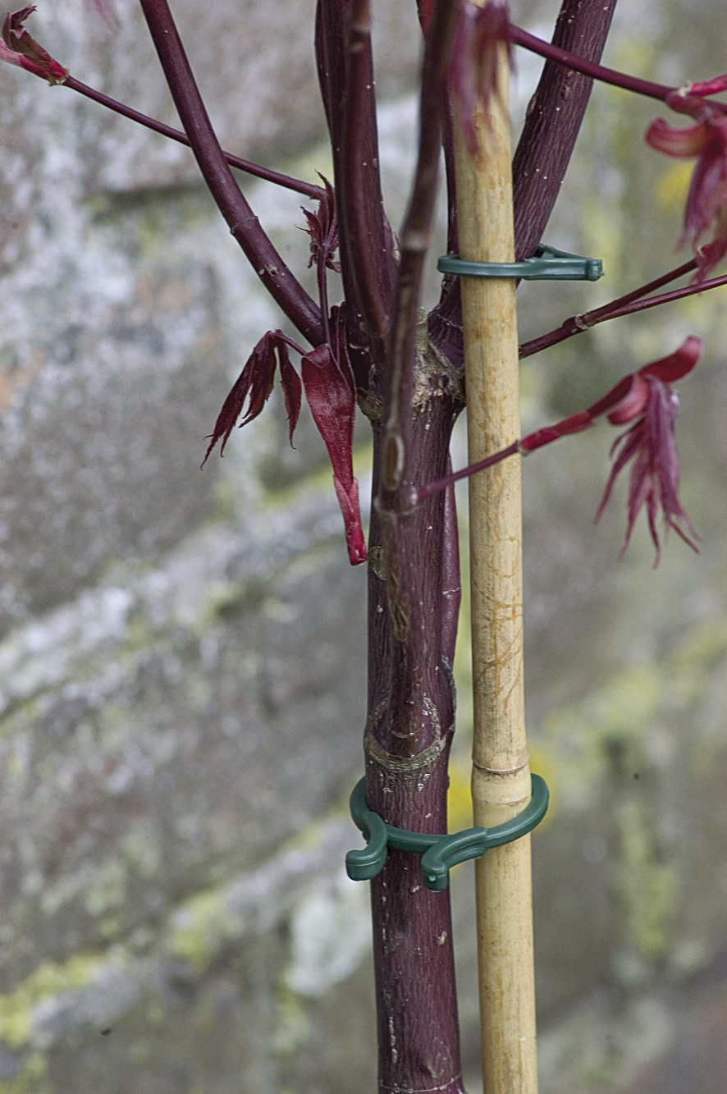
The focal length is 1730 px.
- approx. length of the drooping red leaf at (336, 436): 4.1 centimeters
- the dark purple stem at (185, 139) actual length: 5.7 centimeters
- est. length of the green plastic tie clip at (435, 844): 3.8 centimeters
- Euclidean distance the drooping red leaf at (336, 436) to the green plastic tie clip at (435, 844): 8.2 centimeters
- farther from camera (the emerging red leaf at (640, 441) vs the green plastic tie clip at (435, 844)): the green plastic tie clip
- gripper opening for the dark purple stem at (185, 139): 0.2 centimeters
